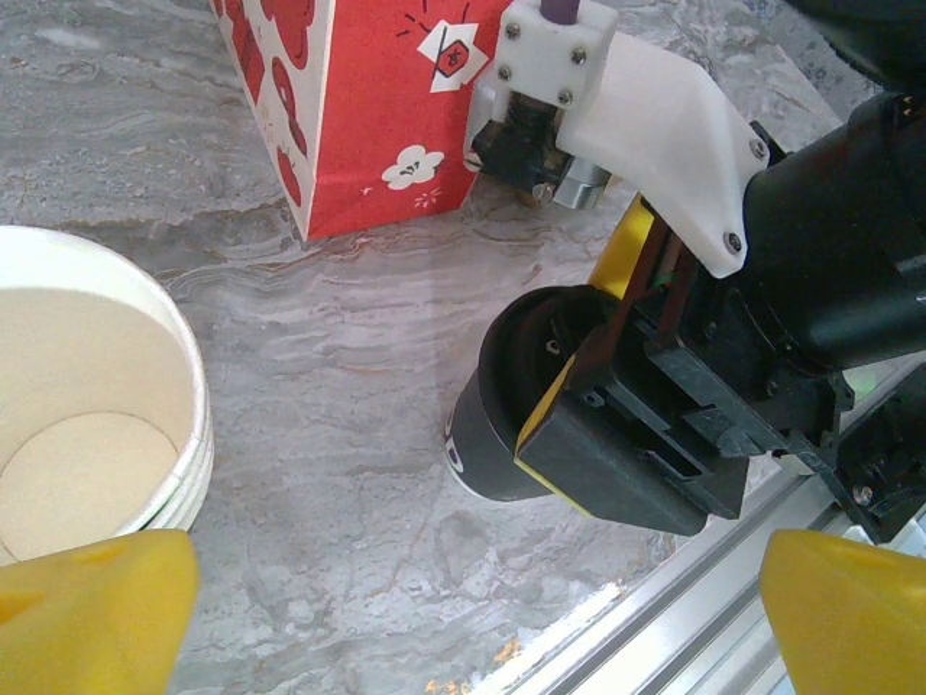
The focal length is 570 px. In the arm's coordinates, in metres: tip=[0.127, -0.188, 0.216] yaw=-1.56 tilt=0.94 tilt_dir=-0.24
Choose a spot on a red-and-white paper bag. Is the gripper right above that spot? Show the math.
Red-and-white paper bag: at (349, 102)
Spot straight below the gripper: (337, 602)
Gap right in the image ≈ -0.029 m (measured in the arm's xy plane; from this camera angle, the point appears right of the landing spot)
Gap up in the image ≈ 0.202 m
Image right, in the arm's axes = (cos(yaw), sin(yaw)) = (cos(-1.56), sin(-1.56)) = (0.011, -1.000)
Image up, in the arm's axes = (-sin(yaw), cos(yaw)) = (1.000, 0.011)
Move = gap right × image right + gap up × image up = -0.029 × (0.011, -1.000) + 0.202 × (1.000, 0.011) = (0.202, 0.031) m
Target = tip + move = (0.127, -0.188) + (0.202, 0.031) = (0.329, -0.157) m
Distance to move = √(0.202² + 0.031²) = 0.204 m
Lined up (within 0.02 m)? 0.204 ≥ 0.02, so no
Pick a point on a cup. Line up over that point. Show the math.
Cup: at (87, 420)
Spot straight below the gripper: (337, 602)
Gap right in the image ≈ -0.107 m
Gap up in the image ≈ 0.060 m
Image right, in the arm's axes = (cos(yaw), sin(yaw)) = (cos(-1.56), sin(-1.56)) = (0.011, -1.000)
Image up, in the arm's axes = (-sin(yaw), cos(yaw)) = (1.000, 0.011)
Move = gap right × image right + gap up × image up = -0.107 × (0.011, -1.000) + 0.060 × (1.000, 0.011) = (0.059, 0.108) m
Target = tip + move = (0.127, -0.188) + (0.059, 0.108) = (0.186, -0.080) m
Distance to move = √(0.059² + 0.108²) = 0.123 m
Lined up to begin with (within 0.02 m)? 0.123 ≥ 0.02, so no
